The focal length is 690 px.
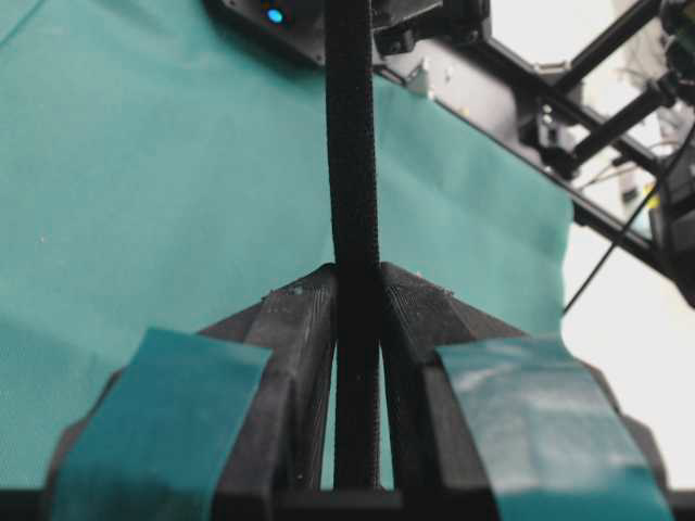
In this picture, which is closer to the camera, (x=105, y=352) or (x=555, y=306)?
(x=105, y=352)

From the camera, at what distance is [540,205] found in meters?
0.730

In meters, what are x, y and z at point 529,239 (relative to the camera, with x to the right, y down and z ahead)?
(0.191, -0.016, 0.685)

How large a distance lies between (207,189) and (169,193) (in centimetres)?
3.0

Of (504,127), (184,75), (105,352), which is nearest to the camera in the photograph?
(105,352)

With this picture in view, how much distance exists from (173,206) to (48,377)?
0.478ft

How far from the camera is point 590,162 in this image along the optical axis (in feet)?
3.113

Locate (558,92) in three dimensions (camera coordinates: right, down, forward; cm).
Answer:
(30.6, -22.5, 95.0)

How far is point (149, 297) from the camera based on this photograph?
401 millimetres

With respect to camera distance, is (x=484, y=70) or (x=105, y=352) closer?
(x=105, y=352)

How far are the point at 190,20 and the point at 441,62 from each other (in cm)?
36.4

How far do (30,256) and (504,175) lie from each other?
49.7 centimetres

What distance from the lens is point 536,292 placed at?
2.099ft

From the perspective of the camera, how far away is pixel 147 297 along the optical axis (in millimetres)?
400

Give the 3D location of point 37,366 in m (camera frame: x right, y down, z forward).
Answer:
(-0.148, 0.055, 0.341)

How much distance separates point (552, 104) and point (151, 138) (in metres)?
0.657

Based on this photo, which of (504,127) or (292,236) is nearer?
(292,236)

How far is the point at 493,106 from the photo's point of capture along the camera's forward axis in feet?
2.768

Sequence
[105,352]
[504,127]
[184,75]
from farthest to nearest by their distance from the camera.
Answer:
[504,127], [184,75], [105,352]

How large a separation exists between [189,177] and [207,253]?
0.061 m

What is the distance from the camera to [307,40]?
0.618 metres

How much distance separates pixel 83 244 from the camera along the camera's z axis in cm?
39.5

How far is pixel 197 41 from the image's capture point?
55.3 centimetres
